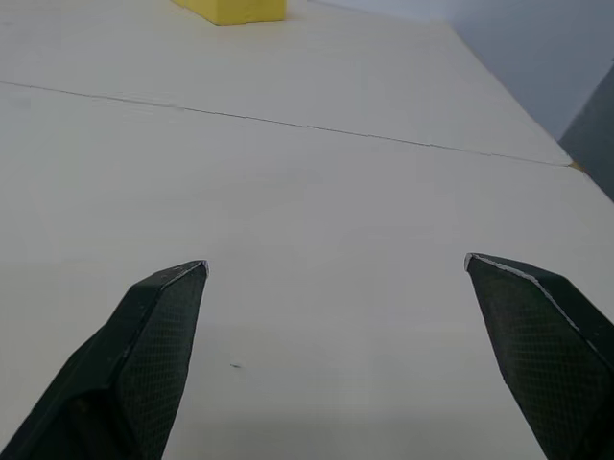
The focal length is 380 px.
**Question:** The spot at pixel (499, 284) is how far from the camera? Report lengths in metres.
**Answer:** Maybe 0.087 metres.

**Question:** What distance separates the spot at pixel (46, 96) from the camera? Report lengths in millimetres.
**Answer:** Roughly 255 millimetres from the viewpoint.

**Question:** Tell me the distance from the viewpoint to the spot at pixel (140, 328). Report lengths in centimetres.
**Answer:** Approximately 6.5 centimetres.

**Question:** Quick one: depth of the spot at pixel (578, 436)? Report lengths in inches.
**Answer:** Maybe 2.5 inches.

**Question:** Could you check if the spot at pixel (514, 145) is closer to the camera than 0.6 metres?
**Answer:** Yes.

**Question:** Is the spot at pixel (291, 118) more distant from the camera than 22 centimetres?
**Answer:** Yes.

